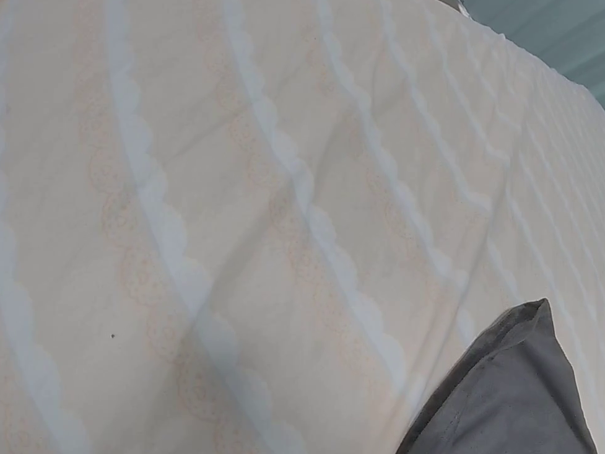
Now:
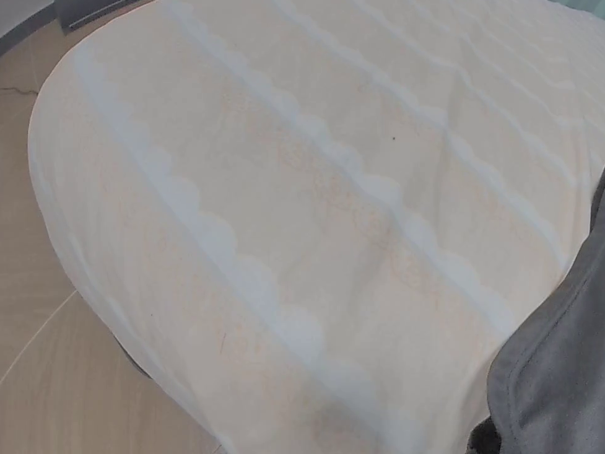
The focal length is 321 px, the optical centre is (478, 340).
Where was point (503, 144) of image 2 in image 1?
[307, 321]
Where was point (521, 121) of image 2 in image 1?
[367, 269]
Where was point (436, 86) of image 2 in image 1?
[243, 204]
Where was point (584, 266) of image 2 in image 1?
out of view
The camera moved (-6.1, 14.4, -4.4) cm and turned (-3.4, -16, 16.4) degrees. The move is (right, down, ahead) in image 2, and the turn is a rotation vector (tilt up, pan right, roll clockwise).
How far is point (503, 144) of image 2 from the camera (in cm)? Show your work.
Same point in image 1: (307, 321)
Lens distortion: too large to triangulate
Depth ~ 21.4 cm
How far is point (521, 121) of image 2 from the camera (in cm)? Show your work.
Same point in image 1: (367, 269)
Lens distortion: too large to triangulate
Depth ~ 23.8 cm
